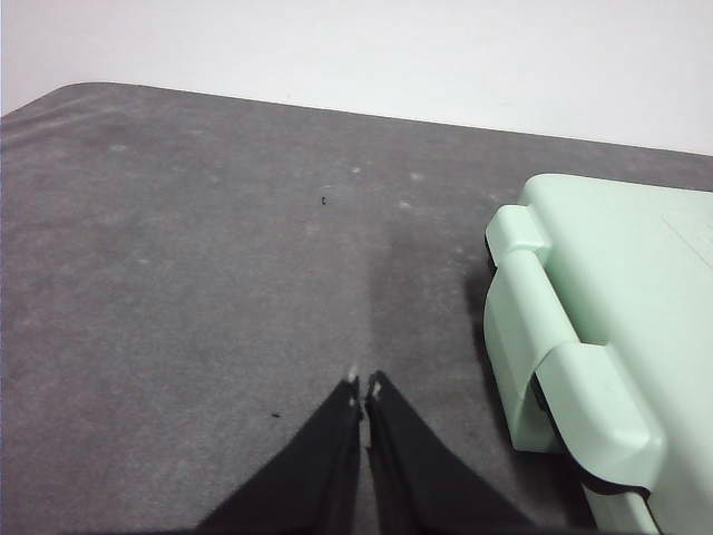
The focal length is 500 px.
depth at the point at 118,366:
270mm
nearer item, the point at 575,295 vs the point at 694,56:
The point at 575,295
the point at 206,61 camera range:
657mm
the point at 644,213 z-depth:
298mm
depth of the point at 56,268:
332mm
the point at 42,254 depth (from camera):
343mm
